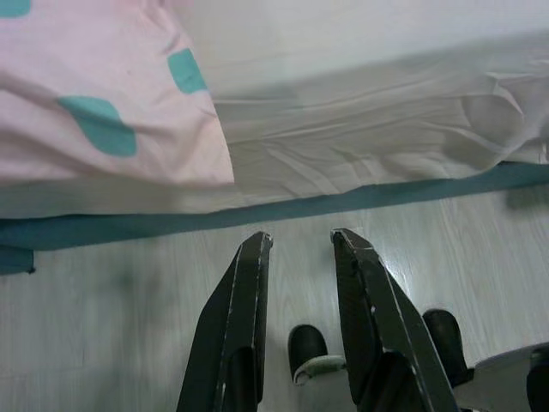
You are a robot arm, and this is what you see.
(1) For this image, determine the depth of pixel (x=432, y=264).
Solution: 67 cm.
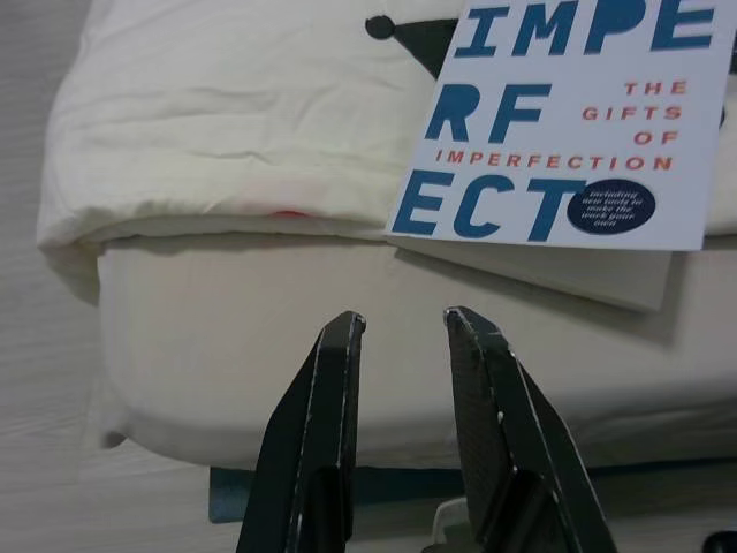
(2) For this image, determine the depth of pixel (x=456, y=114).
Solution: 26 cm.
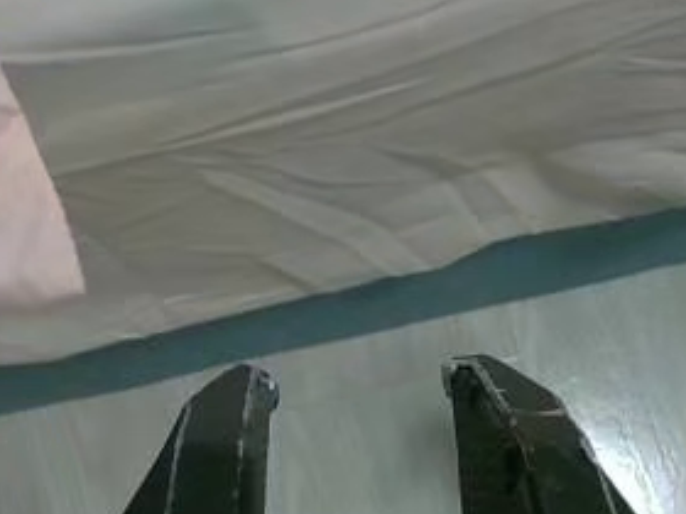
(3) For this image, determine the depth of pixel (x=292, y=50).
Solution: 31 cm.
